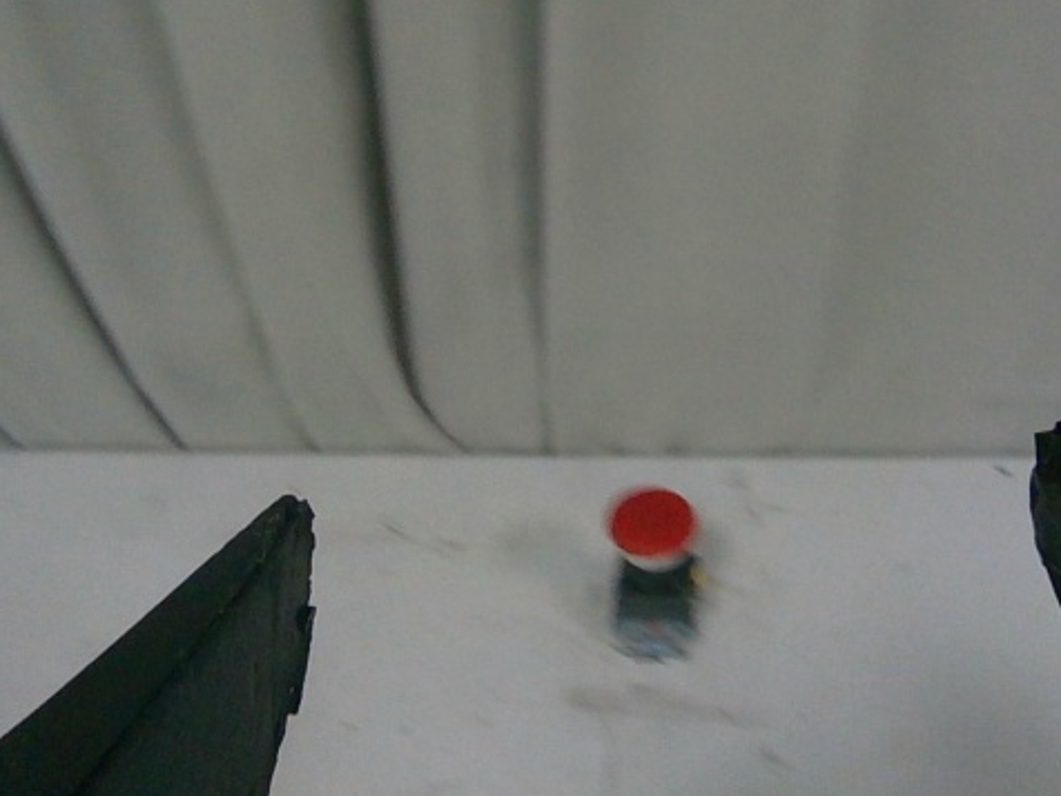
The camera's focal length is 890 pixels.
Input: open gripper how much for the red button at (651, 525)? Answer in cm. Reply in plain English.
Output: The estimated width of the red button at (651, 525) is 3.7 cm.
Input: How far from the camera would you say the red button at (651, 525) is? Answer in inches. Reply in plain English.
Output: The distance between the lens and the red button at (651, 525) is 14.6 in.
